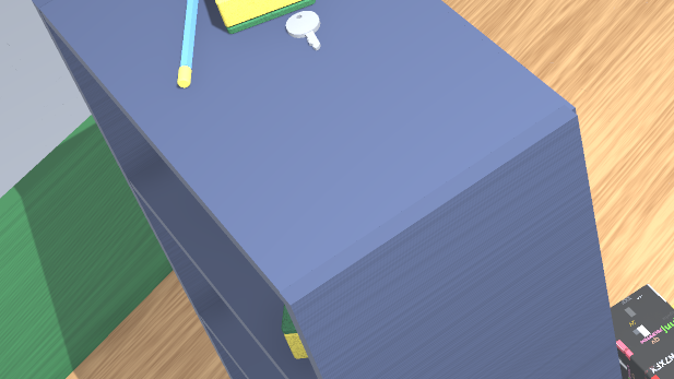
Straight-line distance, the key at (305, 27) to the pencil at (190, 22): 8.7 cm.
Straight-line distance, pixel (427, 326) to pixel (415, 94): 15.2 cm.
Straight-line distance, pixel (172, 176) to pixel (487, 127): 40.6 cm.
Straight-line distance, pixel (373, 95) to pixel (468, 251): 12.5 cm.
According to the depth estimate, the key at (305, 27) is 101.7 cm from the camera.
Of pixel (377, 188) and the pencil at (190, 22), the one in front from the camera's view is pixel (377, 188).
